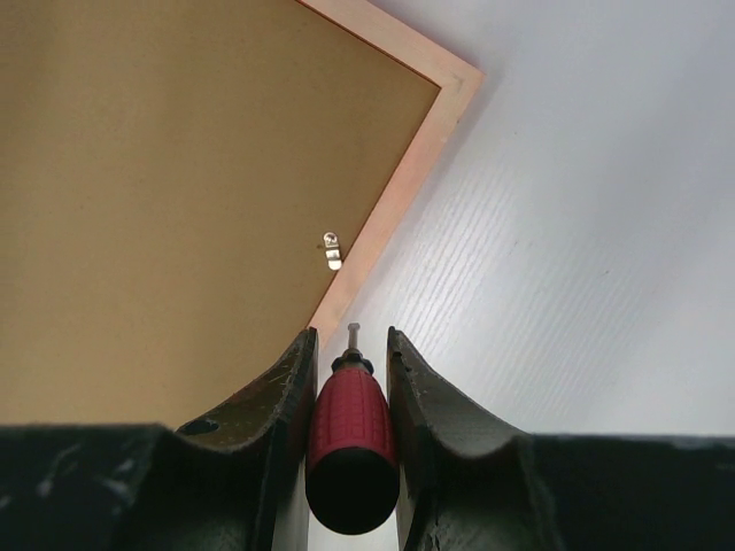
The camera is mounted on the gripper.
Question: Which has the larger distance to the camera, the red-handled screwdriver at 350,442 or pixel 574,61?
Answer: pixel 574,61

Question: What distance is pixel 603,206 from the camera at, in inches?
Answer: 10.2

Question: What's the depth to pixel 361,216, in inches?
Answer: 10.5

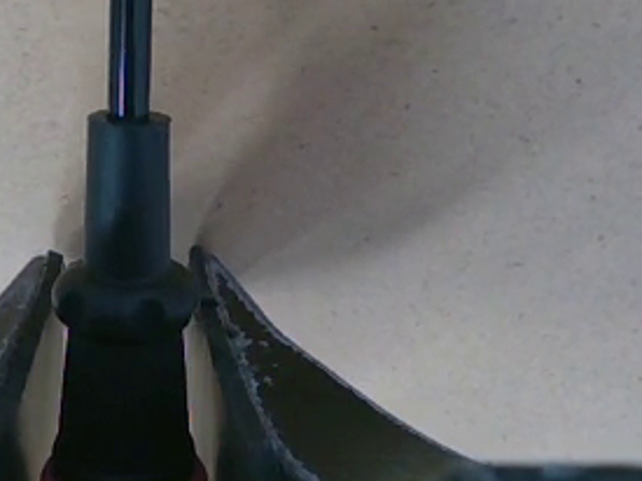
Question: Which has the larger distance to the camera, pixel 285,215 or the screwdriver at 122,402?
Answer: pixel 285,215

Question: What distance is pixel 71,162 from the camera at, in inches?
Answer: 5.7

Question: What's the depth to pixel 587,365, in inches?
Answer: 6.8

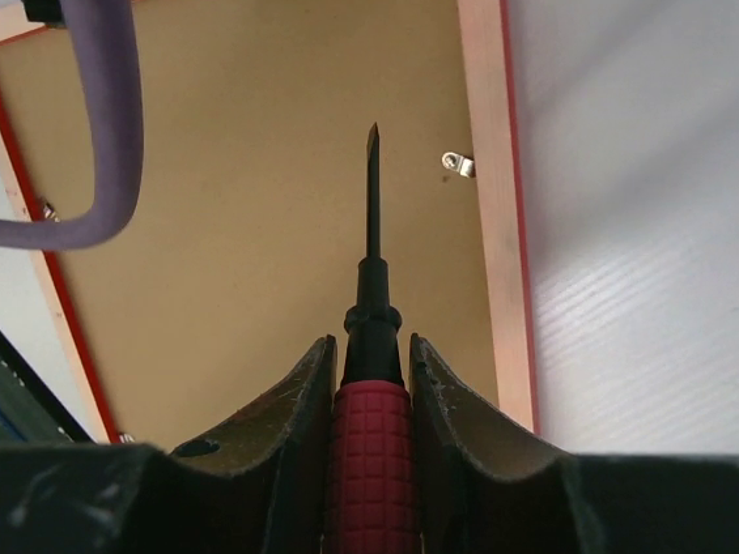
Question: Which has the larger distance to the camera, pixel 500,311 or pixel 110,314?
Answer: pixel 110,314

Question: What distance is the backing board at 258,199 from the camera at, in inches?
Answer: 11.1

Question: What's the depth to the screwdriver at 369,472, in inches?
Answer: 4.2

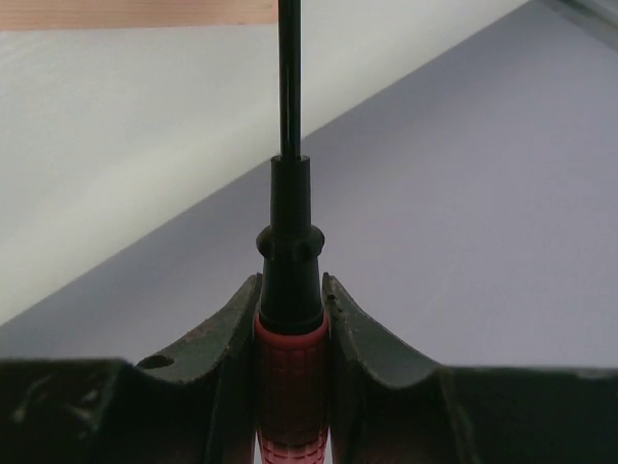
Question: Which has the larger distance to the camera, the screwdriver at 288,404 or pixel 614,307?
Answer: pixel 614,307

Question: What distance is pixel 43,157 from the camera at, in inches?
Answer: 8.4

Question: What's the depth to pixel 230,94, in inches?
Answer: 10.0

